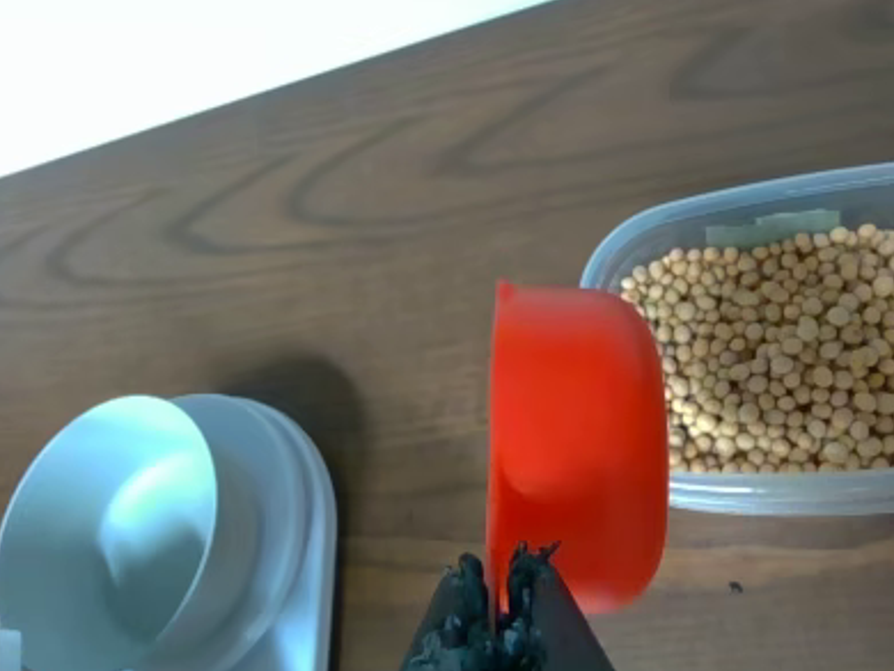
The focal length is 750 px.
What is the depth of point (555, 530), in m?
0.11
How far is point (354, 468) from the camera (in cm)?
37.5
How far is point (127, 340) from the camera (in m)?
0.47
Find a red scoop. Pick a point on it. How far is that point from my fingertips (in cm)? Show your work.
Where the fingertips would meet: at (477, 635), depth ≈ 9.5 cm
Red scoop: at (581, 438), depth ≈ 11.1 cm
Forward = object depth - fingertip depth = 11.1 - 9.5 = 1.6 cm
Right of the fingertips ≈ 1.5 cm
Down from the fingertips ≈ -2.3 cm
Distance = √(forward² + right² + down²) = √(1.6² + 1.5² + (-2.3)²) = 3.2 cm
